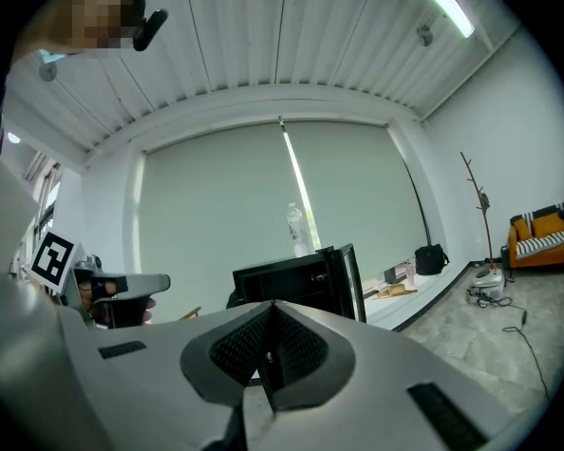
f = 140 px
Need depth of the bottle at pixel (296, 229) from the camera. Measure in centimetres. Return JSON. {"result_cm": 57.9}
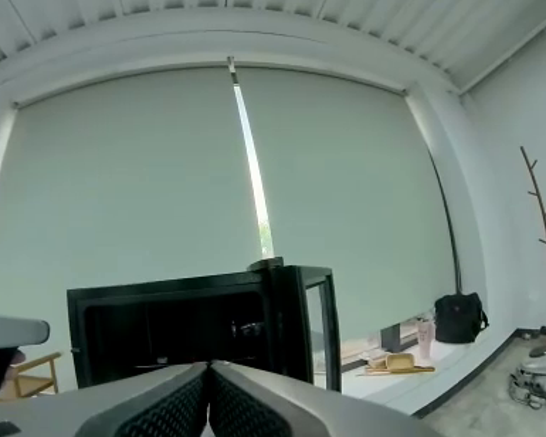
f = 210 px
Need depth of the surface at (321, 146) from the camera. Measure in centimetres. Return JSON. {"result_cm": 151.0}
